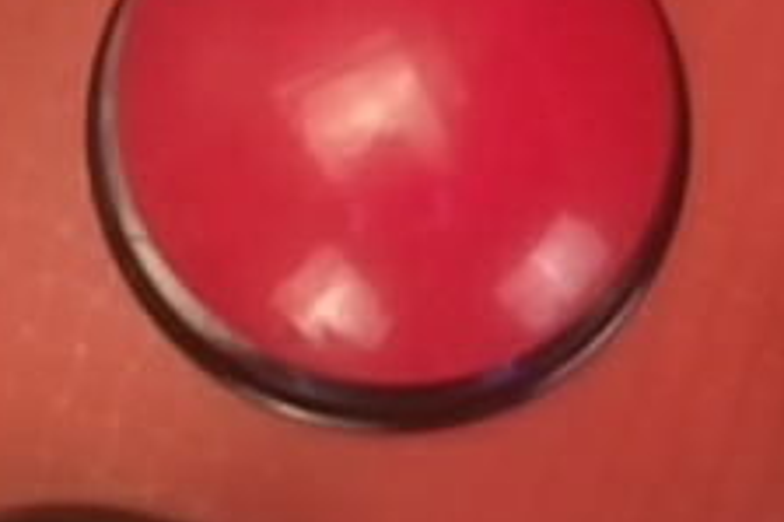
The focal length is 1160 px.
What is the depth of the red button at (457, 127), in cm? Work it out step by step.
Physical size ≈ 7.8 cm
Opposite edges: (96, 127), (684, 127)
Size in the image = 684 - 96 = 588 px
Distance = focal length * physical size / size in the image = 1160 * 7.8 / 588 = 15.4 cm
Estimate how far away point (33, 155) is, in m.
0.177
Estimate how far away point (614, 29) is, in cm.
15.3
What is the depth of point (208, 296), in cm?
14.7
